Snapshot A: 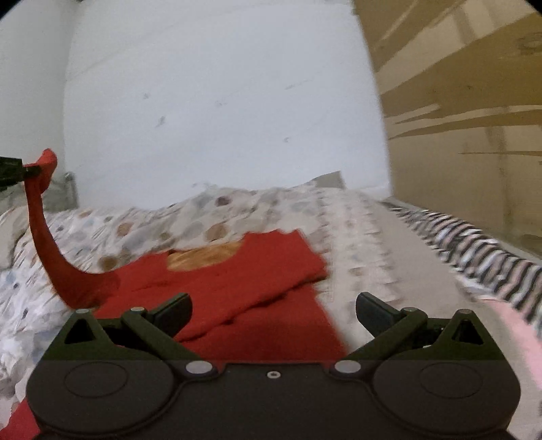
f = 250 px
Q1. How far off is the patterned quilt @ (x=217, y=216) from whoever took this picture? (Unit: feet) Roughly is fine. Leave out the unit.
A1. 2

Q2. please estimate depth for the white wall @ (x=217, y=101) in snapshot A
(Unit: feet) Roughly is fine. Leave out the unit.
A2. 5

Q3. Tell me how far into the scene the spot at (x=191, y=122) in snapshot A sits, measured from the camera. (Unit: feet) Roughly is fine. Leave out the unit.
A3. 5

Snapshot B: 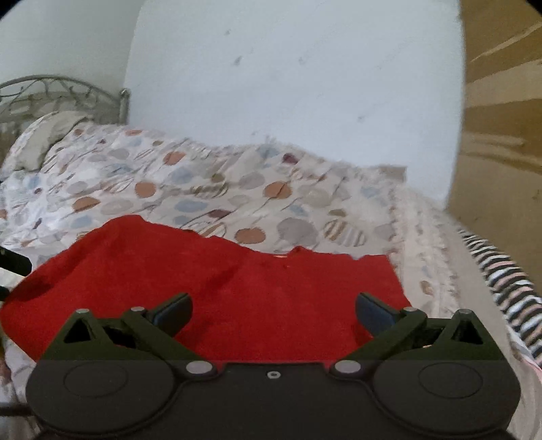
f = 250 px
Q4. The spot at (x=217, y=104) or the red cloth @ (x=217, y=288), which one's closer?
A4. red cloth @ (x=217, y=288)

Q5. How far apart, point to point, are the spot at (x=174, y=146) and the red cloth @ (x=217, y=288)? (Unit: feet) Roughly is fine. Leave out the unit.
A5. 2

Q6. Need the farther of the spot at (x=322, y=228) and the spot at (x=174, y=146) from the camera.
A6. spot at (x=174, y=146)

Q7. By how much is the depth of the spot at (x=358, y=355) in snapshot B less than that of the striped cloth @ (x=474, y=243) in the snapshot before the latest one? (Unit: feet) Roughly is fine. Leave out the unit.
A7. 1

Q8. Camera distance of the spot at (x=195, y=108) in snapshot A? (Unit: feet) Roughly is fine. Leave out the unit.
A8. 5

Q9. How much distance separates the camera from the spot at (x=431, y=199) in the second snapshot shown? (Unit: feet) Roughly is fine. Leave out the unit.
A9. 4

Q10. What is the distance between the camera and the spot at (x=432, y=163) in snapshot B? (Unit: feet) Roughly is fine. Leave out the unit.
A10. 4

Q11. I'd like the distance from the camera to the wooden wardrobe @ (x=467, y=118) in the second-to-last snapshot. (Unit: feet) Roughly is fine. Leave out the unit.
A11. 2

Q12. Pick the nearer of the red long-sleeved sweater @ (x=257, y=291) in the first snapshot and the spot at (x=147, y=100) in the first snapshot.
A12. red long-sleeved sweater @ (x=257, y=291) in the first snapshot

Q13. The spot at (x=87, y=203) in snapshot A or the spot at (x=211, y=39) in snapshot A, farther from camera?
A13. spot at (x=87, y=203) in snapshot A

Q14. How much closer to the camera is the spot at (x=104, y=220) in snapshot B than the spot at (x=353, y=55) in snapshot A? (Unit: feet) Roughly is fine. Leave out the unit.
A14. 3

